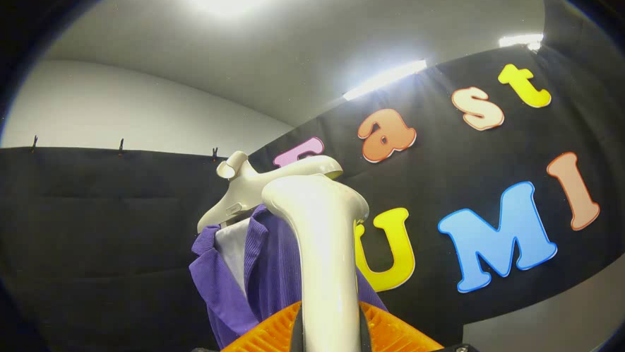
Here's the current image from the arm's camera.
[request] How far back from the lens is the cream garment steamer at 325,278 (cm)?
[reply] 11 cm
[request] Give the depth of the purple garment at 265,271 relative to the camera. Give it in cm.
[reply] 30 cm
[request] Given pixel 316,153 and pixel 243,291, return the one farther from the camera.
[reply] pixel 316,153
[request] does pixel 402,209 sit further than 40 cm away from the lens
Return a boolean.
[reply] true
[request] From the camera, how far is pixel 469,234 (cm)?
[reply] 58 cm
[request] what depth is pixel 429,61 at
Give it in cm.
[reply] 231 cm
